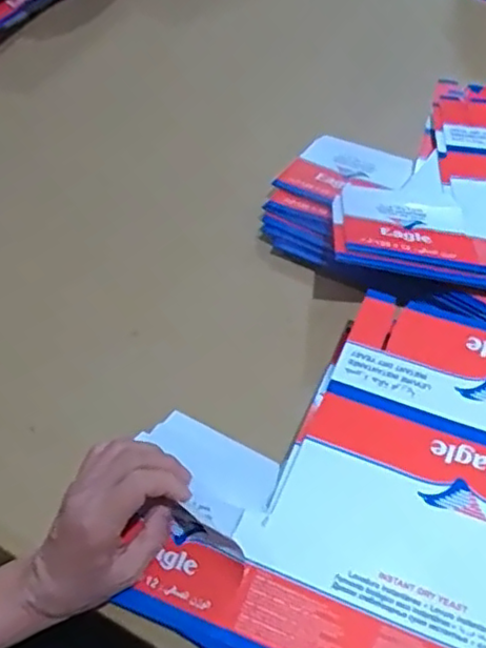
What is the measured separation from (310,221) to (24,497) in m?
0.360

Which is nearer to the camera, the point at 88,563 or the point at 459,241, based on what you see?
the point at 88,563

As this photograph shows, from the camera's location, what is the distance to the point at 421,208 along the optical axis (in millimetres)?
631

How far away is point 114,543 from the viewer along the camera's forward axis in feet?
1.449

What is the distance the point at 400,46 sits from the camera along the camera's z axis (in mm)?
929

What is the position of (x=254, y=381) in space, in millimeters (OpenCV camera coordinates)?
(12, 55, 639)

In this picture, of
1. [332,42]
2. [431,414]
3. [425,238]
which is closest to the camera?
[431,414]

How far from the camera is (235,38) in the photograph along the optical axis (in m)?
0.855

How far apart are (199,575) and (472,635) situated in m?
0.186

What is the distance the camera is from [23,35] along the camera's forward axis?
2.715 feet

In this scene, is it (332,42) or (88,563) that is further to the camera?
(332,42)

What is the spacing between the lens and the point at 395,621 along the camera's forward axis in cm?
43.6

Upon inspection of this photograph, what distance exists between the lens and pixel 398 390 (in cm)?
51.8

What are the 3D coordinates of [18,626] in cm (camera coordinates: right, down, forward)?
(-14.4, 19.7, 44.5)

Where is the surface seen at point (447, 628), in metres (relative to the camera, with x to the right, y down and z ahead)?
(0.134, 0.200, 0.426)

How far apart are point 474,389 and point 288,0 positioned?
59.5 cm

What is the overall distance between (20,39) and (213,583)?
26.11 inches

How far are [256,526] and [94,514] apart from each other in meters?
0.113

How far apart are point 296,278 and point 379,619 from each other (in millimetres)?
315

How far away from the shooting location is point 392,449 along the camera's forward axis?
49.3 centimetres

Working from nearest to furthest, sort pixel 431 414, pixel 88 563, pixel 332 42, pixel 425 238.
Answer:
pixel 88 563
pixel 431 414
pixel 425 238
pixel 332 42

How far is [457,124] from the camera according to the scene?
0.733 m

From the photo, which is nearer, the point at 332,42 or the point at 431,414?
the point at 431,414
